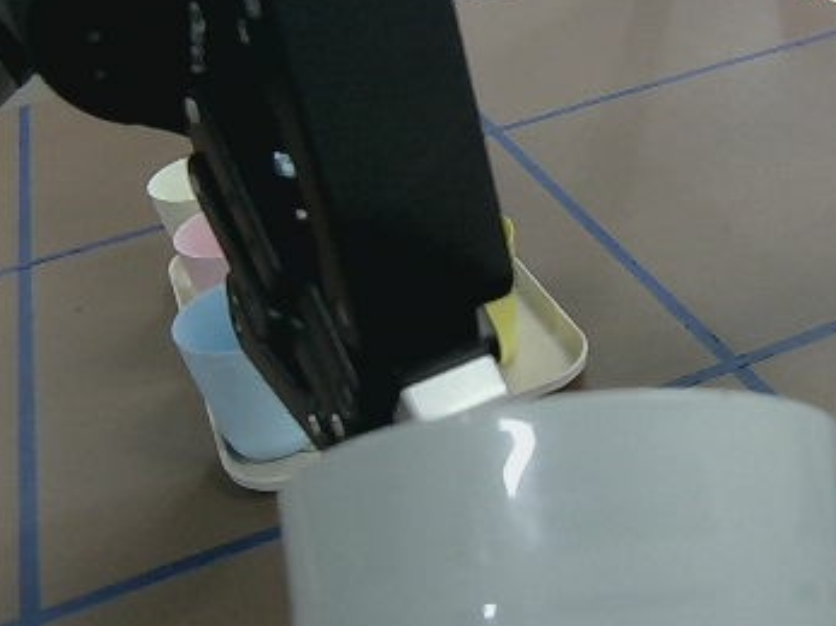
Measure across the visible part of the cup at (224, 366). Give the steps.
Physical span ≈ 9.8 cm
Opposite edges: (190, 304), (274, 458)
Apparent span = √((274 − 190)² + (458 − 304)²) = 175 px
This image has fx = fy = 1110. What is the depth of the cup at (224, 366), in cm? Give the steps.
Depth = focal length × physical span ÷ apparent span = 1110 × 9.8 ÷ 175 = 62.2 cm
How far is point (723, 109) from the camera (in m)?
0.95
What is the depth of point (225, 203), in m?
0.23
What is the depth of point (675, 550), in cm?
16.5
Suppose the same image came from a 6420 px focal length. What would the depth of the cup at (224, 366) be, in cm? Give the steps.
Depth = focal length × physical span ÷ apparent span = 6420 × 9.8 ÷ 175 = 359.5 cm
